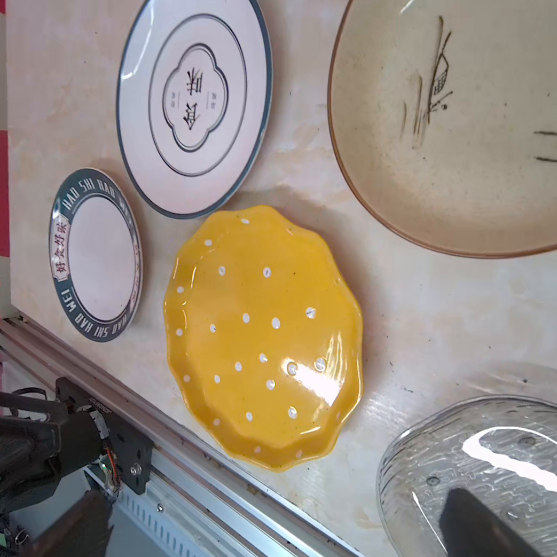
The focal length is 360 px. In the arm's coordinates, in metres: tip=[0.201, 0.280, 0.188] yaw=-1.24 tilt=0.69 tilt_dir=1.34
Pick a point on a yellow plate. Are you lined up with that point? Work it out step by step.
Yellow plate: pixel (263, 312)
Where the gripper would land if lowered straight down: (421, 359)
Error right in the picture ≈ -0.121 m
Error up in the picture ≈ 0.021 m
Picture right, in the arm's axes = (cos(yaw), sin(yaw)) = (cos(-1.24), sin(-1.24)) = (0.325, -0.946)
Picture up, in the arm's axes = (-sin(yaw), cos(yaw)) = (0.946, 0.325)
Move = error right * picture right + error up * picture up = -0.121 * (0.325, -0.946) + 0.021 * (0.946, 0.325) = (-0.019, 0.121) m
New position = tip + move = (0.201, 0.280) + (-0.019, 0.121) = (0.182, 0.401) m
Length of the move = sqrt((-0.019)^2 + 0.121^2) = 0.122 m
Lined up (within 0.02 m)? 0.122 >= 0.02, so no
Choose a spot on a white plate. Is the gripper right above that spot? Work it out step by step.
White plate: pixel (195, 70)
Where the gripper would land if lowered straight down: (421, 359)
Error right in the picture ≈ -0.187 m
Error up in the picture ≈ 0.211 m
Picture right, in the arm's axes = (cos(yaw), sin(yaw)) = (cos(-1.24), sin(-1.24)) = (0.325, -0.946)
Picture up, in the arm's axes = (-sin(yaw), cos(yaw)) = (0.946, 0.325)
Move = error right * picture right + error up * picture up = -0.187 * (0.325, -0.946) + 0.211 * (0.946, 0.325) = (0.139, 0.245) m
New position = tip + move = (0.201, 0.280) + (0.139, 0.245) = (0.340, 0.525) m
Length of the move = sqrt(0.139^2 + 0.245^2) = 0.282 m
Lined up (within 0.02 m)? 0.282 >= 0.02, so no
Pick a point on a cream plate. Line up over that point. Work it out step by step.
Cream plate: pixel (519, 121)
Where the gripper would land if lowered straight down: (421, 359)
Error right in the picture ≈ 0.046 m
Error up in the picture ≈ 0.128 m
Picture right, in the arm's axes = (cos(yaw), sin(yaw)) = (cos(-1.24), sin(-1.24)) = (0.325, -0.946)
Picture up, in the arm's axes = (-sin(yaw), cos(yaw)) = (0.946, 0.325)
Move = error right * picture right + error up * picture up = 0.046 * (0.325, -0.946) + 0.128 * (0.946, 0.325) = (0.136, -0.002) m
New position = tip + move = (0.201, 0.280) + (0.136, -0.002) = (0.337, 0.278) m
Length of the move = sqrt(0.136^2 + (-0.002)^2) = 0.136 m
Lined up already (within 0.02 m)? 0.136 >= 0.02, so no
